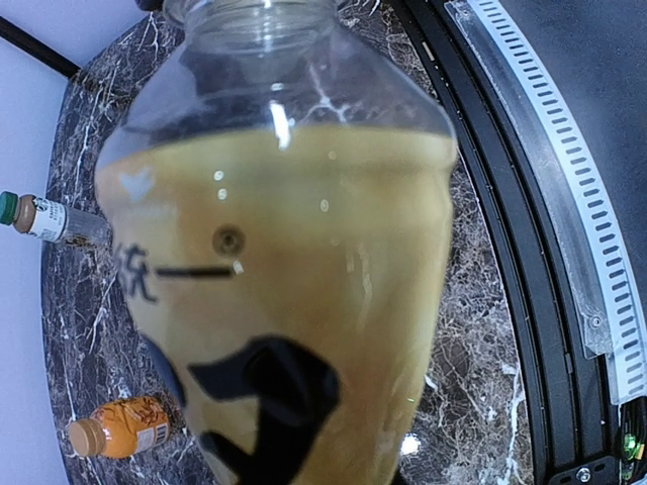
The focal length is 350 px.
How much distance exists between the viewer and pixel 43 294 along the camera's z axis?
49.6 centimetres

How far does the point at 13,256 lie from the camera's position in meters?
0.481

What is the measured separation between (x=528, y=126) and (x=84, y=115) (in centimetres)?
73.2

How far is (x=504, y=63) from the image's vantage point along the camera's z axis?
0.951 ft

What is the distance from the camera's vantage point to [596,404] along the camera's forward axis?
209 mm

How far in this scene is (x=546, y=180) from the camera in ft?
0.855

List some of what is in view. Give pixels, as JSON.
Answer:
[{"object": "slim clear bottle", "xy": [56, 220]}]

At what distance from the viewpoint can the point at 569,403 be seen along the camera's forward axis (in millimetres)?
219

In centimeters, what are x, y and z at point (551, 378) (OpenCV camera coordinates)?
(20.0, 11.4, 23.1)

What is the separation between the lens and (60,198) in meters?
0.523

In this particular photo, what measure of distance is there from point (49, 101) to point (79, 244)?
499 mm

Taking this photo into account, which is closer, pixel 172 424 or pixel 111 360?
pixel 172 424

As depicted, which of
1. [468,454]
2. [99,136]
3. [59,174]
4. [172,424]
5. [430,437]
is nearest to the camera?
[430,437]

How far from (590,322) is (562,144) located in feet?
0.535

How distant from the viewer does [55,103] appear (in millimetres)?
626

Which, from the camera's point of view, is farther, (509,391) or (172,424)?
(172,424)

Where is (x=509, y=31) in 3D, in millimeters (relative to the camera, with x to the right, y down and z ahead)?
(215, -235, 293)

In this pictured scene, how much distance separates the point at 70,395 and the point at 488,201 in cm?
63.7
